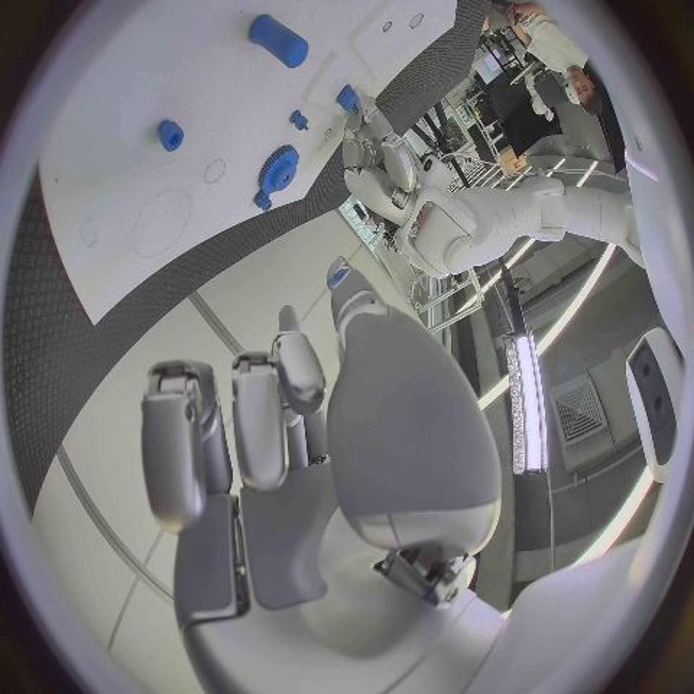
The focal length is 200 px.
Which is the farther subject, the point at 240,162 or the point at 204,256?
the point at 204,256

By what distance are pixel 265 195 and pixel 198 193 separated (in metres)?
0.109

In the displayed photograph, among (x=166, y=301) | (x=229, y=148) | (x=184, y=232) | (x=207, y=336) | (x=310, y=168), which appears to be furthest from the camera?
(x=207, y=336)

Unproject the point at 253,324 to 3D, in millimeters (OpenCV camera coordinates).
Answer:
(-480, -96, 1021)

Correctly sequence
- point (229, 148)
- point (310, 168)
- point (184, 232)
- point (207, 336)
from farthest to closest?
point (207, 336), point (310, 168), point (184, 232), point (229, 148)

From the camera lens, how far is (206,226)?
0.630ft

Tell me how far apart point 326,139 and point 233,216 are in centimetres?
17.6

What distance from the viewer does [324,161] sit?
30.7cm

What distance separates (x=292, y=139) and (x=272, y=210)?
0.148 meters

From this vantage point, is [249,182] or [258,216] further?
[258,216]

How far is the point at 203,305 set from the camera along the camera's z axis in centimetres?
83.0

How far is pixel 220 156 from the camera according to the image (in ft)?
0.428

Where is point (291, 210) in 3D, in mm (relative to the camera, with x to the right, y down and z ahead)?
(-111, -251, 398)

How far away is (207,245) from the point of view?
226 mm

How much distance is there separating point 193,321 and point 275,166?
87.1 cm

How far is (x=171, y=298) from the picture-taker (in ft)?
0.751

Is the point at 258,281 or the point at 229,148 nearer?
the point at 229,148

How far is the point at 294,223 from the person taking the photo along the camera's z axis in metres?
0.484

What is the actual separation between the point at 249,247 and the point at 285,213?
102mm

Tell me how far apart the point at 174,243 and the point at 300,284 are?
3.104ft

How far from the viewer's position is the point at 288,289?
106.9cm

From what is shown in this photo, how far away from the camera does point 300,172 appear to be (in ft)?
0.916

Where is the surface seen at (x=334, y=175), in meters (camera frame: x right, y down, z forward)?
(-0.012, -0.337, 0.409)
